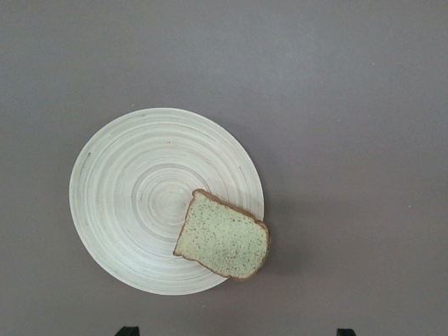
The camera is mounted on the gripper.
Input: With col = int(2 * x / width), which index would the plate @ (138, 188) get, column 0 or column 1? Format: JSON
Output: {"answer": "column 0"}
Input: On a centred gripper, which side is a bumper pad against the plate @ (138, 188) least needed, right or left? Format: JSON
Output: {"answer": "right"}
